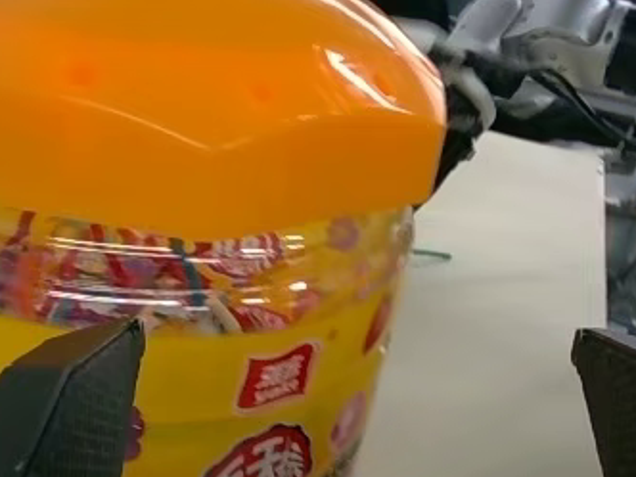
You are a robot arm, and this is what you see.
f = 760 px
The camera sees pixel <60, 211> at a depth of 10.4 centimetres.
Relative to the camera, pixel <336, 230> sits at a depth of 12.6 centimetres.
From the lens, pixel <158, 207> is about 10.4 centimetres away.
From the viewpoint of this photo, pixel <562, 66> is 44.2 centimetres away.
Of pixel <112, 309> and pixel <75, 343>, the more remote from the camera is pixel <112, 309>.
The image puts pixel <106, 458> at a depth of 8.6 centimetres.
